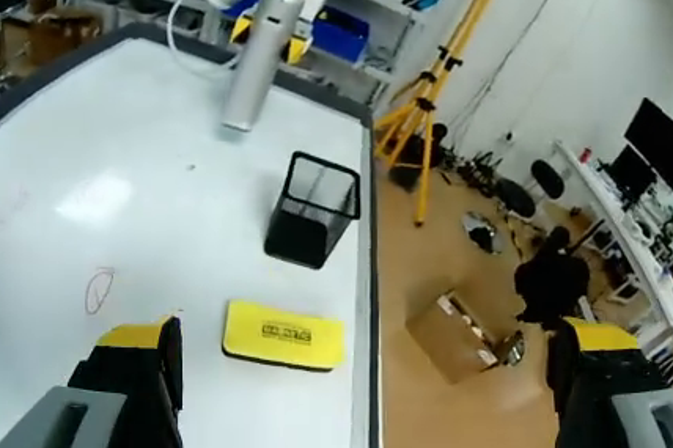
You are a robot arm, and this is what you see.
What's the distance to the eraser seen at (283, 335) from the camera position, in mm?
Approximately 263 mm.
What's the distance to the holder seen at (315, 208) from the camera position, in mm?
Approximately 306 mm.
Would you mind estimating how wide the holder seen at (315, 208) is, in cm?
Best guess: 7.0 cm.
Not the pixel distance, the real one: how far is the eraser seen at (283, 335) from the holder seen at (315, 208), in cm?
12.1 cm or so.
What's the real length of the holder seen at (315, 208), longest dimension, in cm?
Looks like 12.1 cm.
